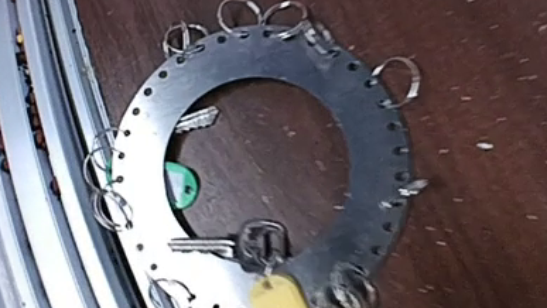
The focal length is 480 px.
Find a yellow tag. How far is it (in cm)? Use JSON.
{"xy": [279, 301], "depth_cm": 19.2}
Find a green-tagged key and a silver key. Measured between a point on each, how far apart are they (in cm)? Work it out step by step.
Green-tagged key: pixel (181, 177), depth ≈ 21.8 cm
Silver key: pixel (202, 117), depth ≈ 22.8 cm
Difference in the image plane ≈ 2.9 cm
Depth difference = 22.8 − 21.8 = 1.0 cm
Distance = √(difference in the image plane² + depth difference²) = √(2.9² + 1.0²) = 3.1 cm
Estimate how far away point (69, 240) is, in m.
0.219
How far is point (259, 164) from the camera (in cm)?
21.8
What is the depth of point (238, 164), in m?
0.219
